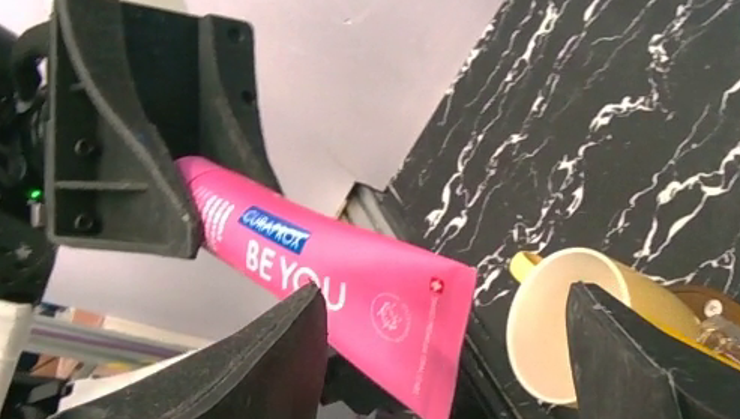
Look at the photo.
In camera coordinates, the pink toothpaste at column 338, row 280 has a depth of 18.4 cm.
In camera coordinates, the spot at pixel column 288, row 191 has a depth of 82.8 cm.
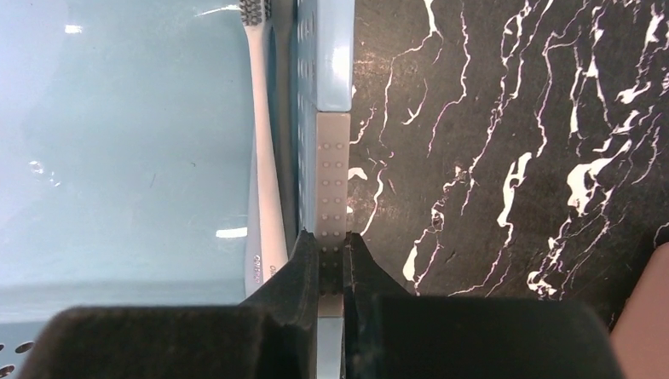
In camera coordinates, the basket at column 335, row 55 has a depth of 10.5 cm.
In camera coordinates, the spot at pixel column 526, row 71 has a depth of 21.7 cm.
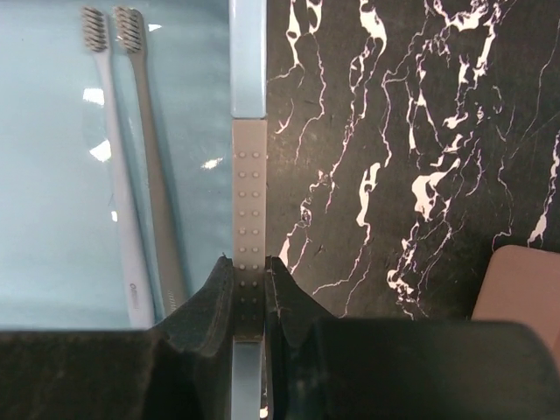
In camera coordinates, the spot at pixel column 450, row 265 has a depth of 34.4 cm.
In camera coordinates, the basket at column 248, row 60 has a depth of 11.1 cm.
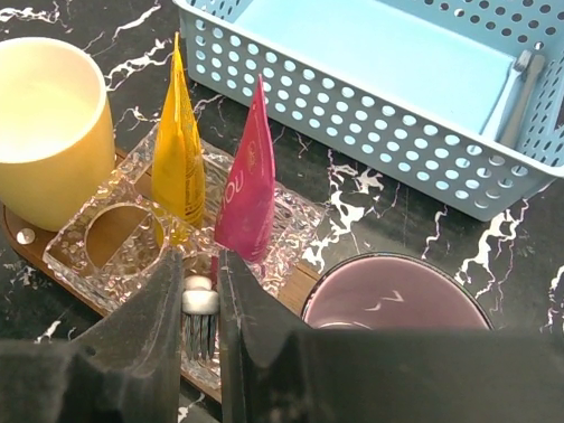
In camera coordinates, the yellow cup at column 30, row 139 has a depth of 23.8 cm.
In camera coordinates, the pale toothbrush at column 199, row 303 has a depth of 12.3 cm.
